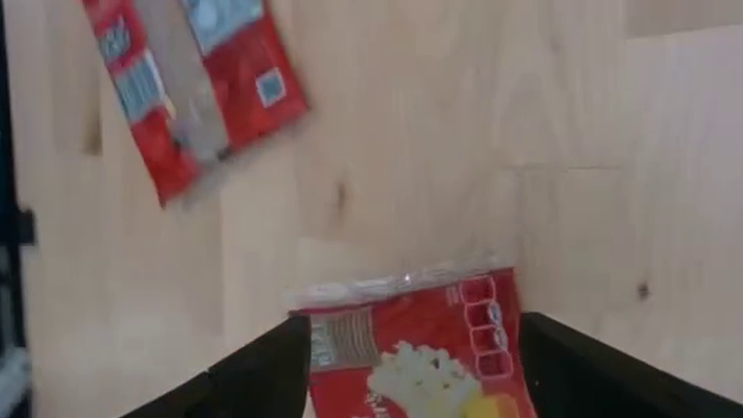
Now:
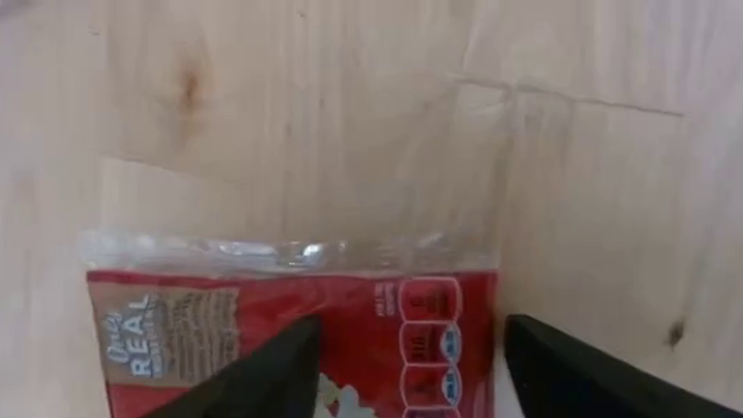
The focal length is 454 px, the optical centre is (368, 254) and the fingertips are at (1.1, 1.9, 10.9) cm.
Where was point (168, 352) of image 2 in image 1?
[336, 349]
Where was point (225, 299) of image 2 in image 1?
[365, 313]
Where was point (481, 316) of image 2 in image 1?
[509, 294]
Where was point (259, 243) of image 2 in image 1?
[380, 279]
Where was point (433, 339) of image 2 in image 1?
[484, 312]
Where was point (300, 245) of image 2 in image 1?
[402, 275]
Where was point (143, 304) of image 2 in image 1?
[320, 324]
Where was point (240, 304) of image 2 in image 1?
[373, 314]
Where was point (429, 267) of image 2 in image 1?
[474, 273]
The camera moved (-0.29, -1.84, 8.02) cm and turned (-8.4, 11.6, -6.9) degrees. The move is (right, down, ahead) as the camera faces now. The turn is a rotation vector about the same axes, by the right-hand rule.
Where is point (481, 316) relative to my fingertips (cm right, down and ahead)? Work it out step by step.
Same point in image 1: (509, 294)
Lens distortion: small
With the camera's turn undone = (509, 294) rotated by (8.4, -11.6, 6.9) degrees = (411, 238)
Disparity in y = 238 - 316 = -78 px
Pixels from centre = 238 - 254 = -16 px
Depth = (focal length * move down - pixels from centre * move ahead) / disparity = (454 * (-1.84) - (-16) * 8.02) / (-78) = (-835.36 - (-128.32)) / (-78) = -707.04 / (-78) = 9.1 cm
Right of the camera = (x - centre x) * depth / focal length = (481 - 368) * 9.1 / 454 = 2.3 cm
Down from the camera = (y - centre y) * depth / focal length = (316 - 254) * 9.1 / 454 = 1.2 cm
From the fingertips = (right, down, depth) - fingertips = (2.3, 1.2, 9.1) - (1.1, 1.9, 10.9) = (1.2, -0.7, -1.8) cm
Between the fingers? maybe
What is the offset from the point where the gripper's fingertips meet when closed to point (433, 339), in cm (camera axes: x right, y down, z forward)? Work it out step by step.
Same point in image 1: (484, 312)
Lens distortion: small
With the camera's turn undone = (484, 312) rotated by (8.4, -11.6, 6.9) degrees = (386, 252)
Disparity in y = 252 - 339 = -87 px
Pixels from centre = 252 - 254 = -2 px
Depth = (focal length * move down - pixels from centre * move ahead) / disparity = (454 * (-1.84) - (-2) * 8.02) / (-87) = (-835.36 - (-16.04)) / (-87) = -819.32 / (-87) = 9.4 cm
Right of the camera = (x - centre x) * depth / focal length = (433 - 368) * 9.4 / 454 = 1.3 cm
Down from the camera = (y - centre y) * depth / focal length = (339 - 254) * 9.4 / 454 = 1.8 cm
From the fingertips = (right, down, depth) - fingertips = (1.3, 1.8, 9.4) - (1.1, 1.9, 10.9) = (0.2, -0.1, -1.5) cm
Between the fingers? yes
